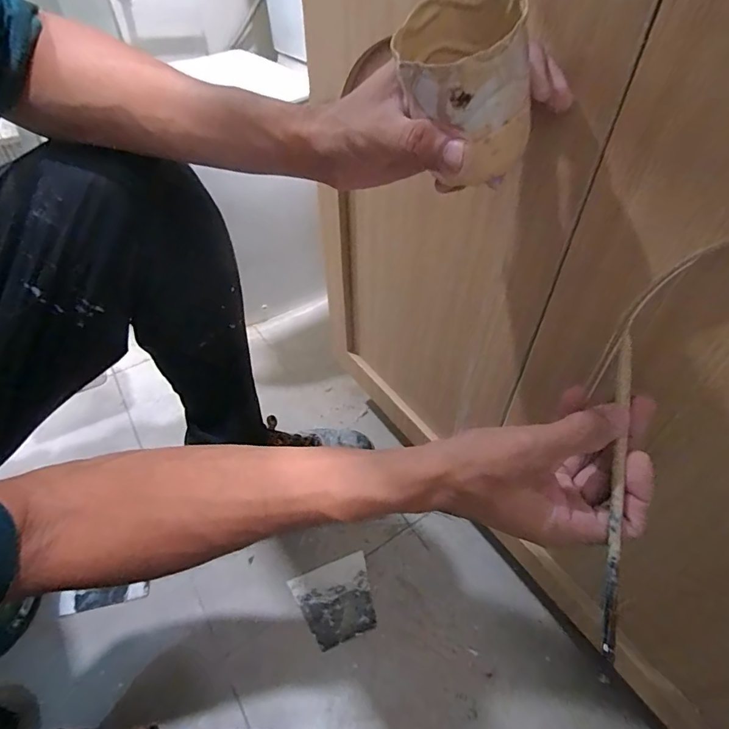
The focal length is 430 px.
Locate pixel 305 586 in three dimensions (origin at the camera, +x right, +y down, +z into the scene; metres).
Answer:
(-0.083, 0.310, 0.604)

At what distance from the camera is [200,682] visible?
532mm

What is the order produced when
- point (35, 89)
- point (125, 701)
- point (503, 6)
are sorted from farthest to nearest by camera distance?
point (125, 701), point (35, 89), point (503, 6)

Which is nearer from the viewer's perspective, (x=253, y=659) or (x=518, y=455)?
(x=518, y=455)

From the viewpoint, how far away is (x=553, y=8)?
0.803ft

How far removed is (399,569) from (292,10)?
1.13 meters

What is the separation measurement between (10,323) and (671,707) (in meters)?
0.74

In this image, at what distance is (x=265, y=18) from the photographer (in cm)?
97.5

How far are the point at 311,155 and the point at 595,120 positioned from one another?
17.3cm

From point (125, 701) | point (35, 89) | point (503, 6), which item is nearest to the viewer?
point (503, 6)

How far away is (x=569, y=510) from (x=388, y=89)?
26.7 centimetres

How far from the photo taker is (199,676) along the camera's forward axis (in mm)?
537

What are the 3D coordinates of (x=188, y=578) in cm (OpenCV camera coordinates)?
(-24.8, 30.3, 61.2)

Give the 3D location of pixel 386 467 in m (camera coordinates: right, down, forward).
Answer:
(0.014, 0.067, 0.281)

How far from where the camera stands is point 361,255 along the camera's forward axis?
558 millimetres

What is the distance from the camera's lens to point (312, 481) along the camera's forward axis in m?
0.28

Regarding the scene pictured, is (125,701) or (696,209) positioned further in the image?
(125,701)

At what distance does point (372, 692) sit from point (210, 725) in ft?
0.62

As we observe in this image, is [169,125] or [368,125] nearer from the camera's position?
[368,125]

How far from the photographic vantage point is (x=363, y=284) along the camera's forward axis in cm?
59.5

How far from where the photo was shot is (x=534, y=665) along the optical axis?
533mm

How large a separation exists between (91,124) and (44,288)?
0.14 m

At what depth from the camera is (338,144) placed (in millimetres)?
261
